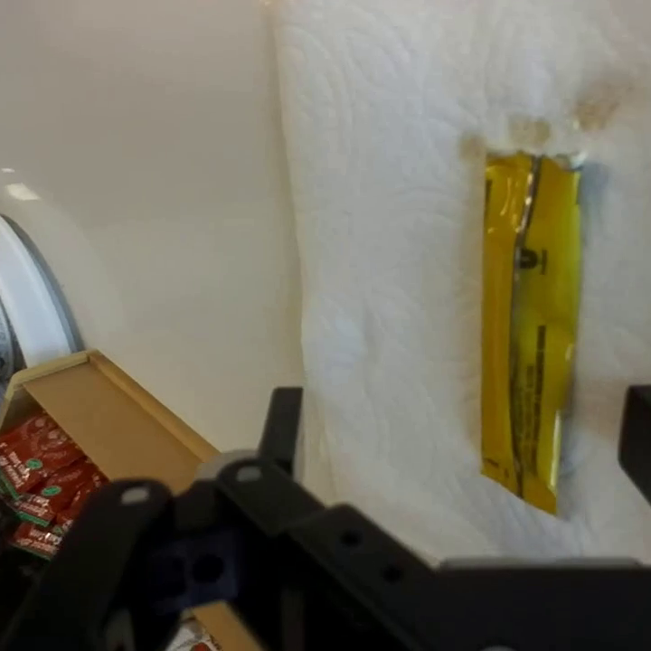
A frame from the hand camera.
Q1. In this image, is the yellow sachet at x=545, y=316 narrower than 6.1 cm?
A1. yes

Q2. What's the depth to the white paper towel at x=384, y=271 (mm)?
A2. roughly 209 mm

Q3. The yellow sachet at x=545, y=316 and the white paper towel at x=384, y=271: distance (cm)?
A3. roughly 5.9 cm

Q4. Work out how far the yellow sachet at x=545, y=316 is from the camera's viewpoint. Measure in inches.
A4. roughly 6.5 in

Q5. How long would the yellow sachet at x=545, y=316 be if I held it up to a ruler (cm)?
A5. roughly 9.4 cm

